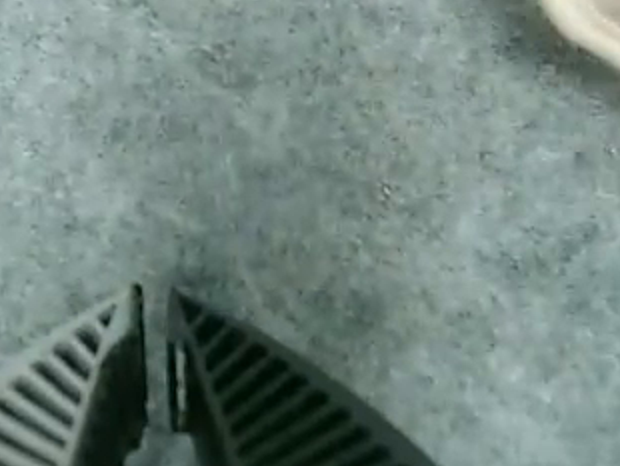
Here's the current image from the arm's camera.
### What's the camera depth reading for the spot at [135, 285]?
A. 6 inches B. 2 inches C. 3 inches
A

### Find the depth of the spot at [451, 13].
A. 23 inches B. 7 inches C. 13 inches
B

### How far into the scene is the spot at [29, 49], counting from the camera?
A. 3 inches B. 2 inches C. 6 inches D. 4 inches
C

### Guess how far the spot at [235, 83] is from the lens.
A. 3 inches B. 6 inches
B

### In this picture, how far from the camera is the spot at [17, 87]?
A. 4 inches B. 6 inches C. 13 inches D. 9 inches
B

### What's the camera depth reading for the spot at [255, 297]?
A. 3 inches B. 6 inches C. 22 inches D. 12 inches
B

### depth of the spot at [279, 159]
A. 18 inches B. 29 inches C. 11 inches D. 6 inches
D

